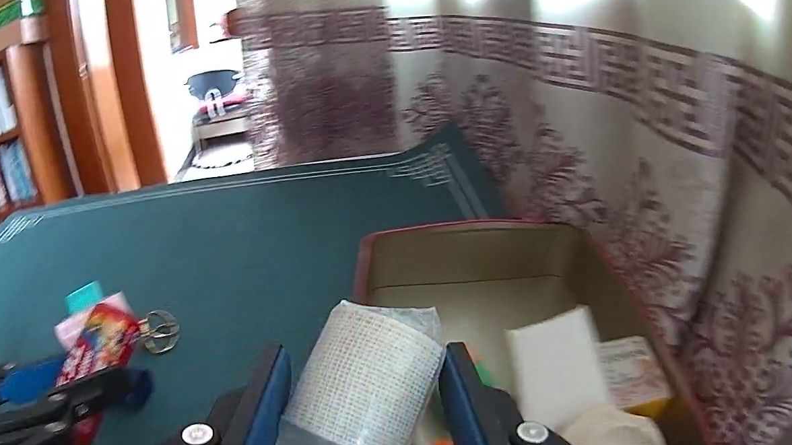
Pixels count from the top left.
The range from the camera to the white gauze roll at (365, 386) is 10 cm.
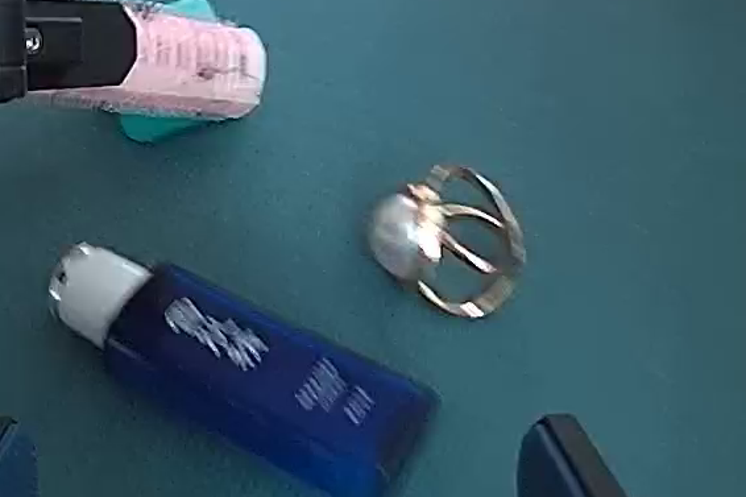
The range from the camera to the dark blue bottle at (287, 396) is 15 cm.
